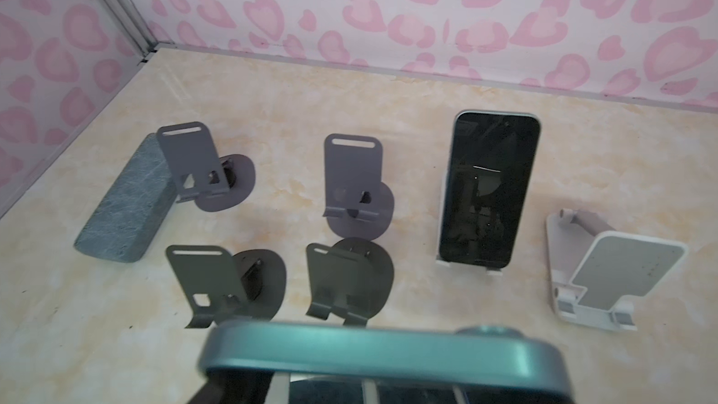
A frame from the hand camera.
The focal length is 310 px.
Query: Estimate the real-world distance between the phone near <493, 151> and the white stand near <608, 265>. Report lengths in centimetres.
Result: 12.9 centimeters
Query: Would a ruler show the phone as wider than 5 centimeters? True or false?
Result: true
Query: Need depth of the phone from the camera. Report lengths in centimetres.
Result: 26.4 centimeters
Query: Compute the real length of the phone. Report lengths in centimetres.
Result: 14.4 centimeters
Query: How far back from the lens is the white stand near <608, 265>? Report lengths in centimetres.
Result: 25.6 centimeters
